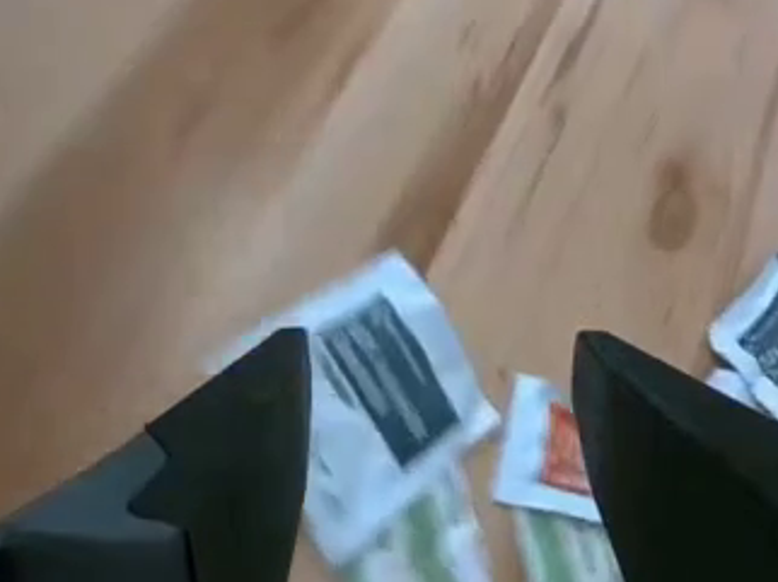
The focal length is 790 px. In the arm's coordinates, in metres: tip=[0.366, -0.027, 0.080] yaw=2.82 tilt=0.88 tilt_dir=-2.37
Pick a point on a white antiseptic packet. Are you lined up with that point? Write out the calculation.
White antiseptic packet: pixel (402, 406)
Going straight down, the gripper lands at: (268, 441)
Error right in the image: about 0.032 m
Error up in the image: about 0.009 m
Image right, in the arm's axes = (cos(yaw), sin(yaw)) = (cos(2.82), sin(2.82)) = (-0.949, 0.316)
Image up, in the arm's axes = (-sin(yaw), cos(yaw)) = (-0.316, -0.949)
Move = error right * image right + error up * image up = 0.032 * (-0.949, 0.316) + 0.009 * (-0.316, -0.949) = (-0.033, 0.002) m
Target = tip + move = (0.366, -0.027) + (-0.033, 0.002) = (0.333, -0.025) m
Length of the move = sqrt((-0.033)^2 + 0.002^2) = 0.033 m
Lined up (within 0.02 m)? 0.033 >= 0.02, so no
